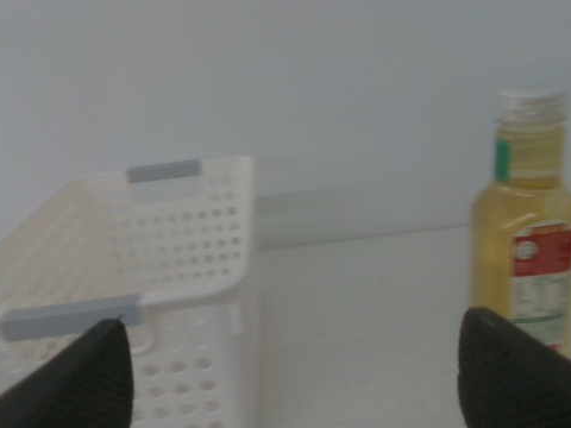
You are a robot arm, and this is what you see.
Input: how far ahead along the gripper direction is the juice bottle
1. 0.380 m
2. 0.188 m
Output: 2.
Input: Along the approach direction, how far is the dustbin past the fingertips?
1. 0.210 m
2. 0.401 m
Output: 2.
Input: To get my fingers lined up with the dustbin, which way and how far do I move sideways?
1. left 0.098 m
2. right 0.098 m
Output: 1.
